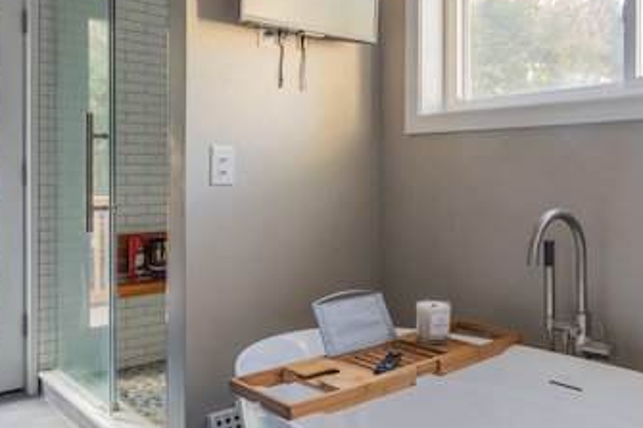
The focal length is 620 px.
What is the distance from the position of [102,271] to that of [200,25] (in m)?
1.31

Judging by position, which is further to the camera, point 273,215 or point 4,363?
point 4,363

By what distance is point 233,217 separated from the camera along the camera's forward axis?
2100 mm

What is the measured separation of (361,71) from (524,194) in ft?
2.81

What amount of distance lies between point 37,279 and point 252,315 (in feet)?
5.31

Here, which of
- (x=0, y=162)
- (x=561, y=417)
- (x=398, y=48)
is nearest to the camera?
(x=561, y=417)

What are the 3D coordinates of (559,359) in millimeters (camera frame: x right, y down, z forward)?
(661, 402, 1678)

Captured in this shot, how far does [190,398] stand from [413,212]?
1008 millimetres

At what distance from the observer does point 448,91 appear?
232cm

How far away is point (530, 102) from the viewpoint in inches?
76.9

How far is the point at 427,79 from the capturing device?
229 cm

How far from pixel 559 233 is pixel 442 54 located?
87cm

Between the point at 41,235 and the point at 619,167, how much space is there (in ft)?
9.01

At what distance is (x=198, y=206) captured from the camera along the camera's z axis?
202 centimetres

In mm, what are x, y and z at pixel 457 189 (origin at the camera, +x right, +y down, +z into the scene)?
(495, -92, 2178)

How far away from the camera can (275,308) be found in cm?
223

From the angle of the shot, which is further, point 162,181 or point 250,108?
point 162,181

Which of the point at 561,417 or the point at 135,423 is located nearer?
the point at 561,417

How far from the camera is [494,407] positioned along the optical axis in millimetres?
1643

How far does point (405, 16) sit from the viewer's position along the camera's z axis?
2.30 m

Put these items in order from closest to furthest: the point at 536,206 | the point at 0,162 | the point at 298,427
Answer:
1. the point at 298,427
2. the point at 536,206
3. the point at 0,162

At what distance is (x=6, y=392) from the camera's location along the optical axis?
10.8 feet

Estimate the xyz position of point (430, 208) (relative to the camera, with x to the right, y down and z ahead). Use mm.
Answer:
(415, -24, 2283)
